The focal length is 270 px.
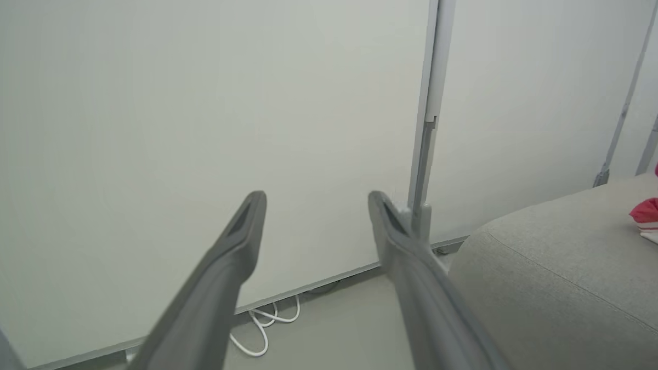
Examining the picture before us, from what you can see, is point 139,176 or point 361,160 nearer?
point 139,176

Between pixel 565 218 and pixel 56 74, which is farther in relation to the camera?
pixel 565 218

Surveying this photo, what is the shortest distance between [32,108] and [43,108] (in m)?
0.013

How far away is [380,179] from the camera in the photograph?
0.714 m

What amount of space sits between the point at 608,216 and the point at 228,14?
773 mm

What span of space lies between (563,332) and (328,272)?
1.672 feet

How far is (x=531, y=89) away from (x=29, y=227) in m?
1.295

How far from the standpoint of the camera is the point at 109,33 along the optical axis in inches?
15.36

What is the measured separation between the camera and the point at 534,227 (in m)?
0.477

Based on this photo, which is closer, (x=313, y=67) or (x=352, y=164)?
(x=313, y=67)

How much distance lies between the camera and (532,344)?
0.399 m

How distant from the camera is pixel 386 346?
651 millimetres

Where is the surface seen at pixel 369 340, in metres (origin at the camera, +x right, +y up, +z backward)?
(0.101, -0.387, -0.667)

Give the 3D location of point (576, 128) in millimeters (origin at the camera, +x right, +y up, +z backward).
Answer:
(988, 226, -1041)

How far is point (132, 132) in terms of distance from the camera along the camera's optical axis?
0.448 meters

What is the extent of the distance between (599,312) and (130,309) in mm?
806

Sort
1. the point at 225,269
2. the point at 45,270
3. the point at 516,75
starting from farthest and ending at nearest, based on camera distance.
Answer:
1. the point at 516,75
2. the point at 45,270
3. the point at 225,269

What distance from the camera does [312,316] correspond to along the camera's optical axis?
0.736m

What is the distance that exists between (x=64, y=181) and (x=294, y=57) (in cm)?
46.1

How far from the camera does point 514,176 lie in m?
0.971

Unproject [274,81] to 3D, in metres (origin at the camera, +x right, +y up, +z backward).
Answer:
(-0.105, 0.202, -0.519)

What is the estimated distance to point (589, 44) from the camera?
89.2 centimetres

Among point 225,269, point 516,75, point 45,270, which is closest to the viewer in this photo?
point 225,269
